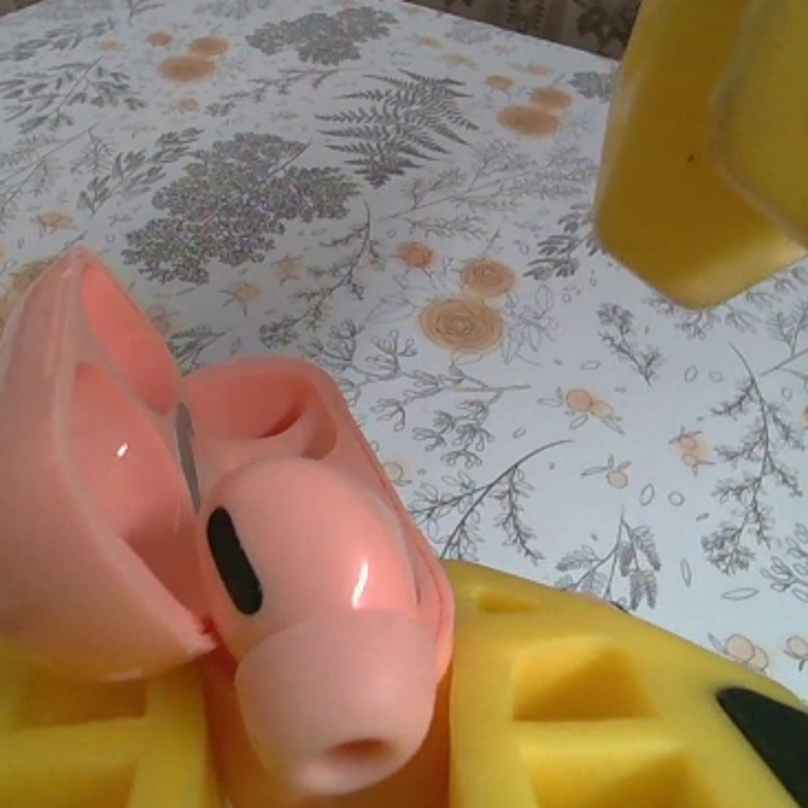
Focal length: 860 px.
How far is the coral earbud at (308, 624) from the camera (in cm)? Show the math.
Real span ≈ 1.6 cm
Edges: (226, 647), (417, 594)
Span in the image = √((417 − 226)² + (647 − 594)²) = 198 px
Distance = focal length × real span / span in the image = 860 × 1.6 / 198 = 6.9 cm
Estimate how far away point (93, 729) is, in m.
0.066
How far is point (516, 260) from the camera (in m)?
0.448
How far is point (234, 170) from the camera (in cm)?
50.4
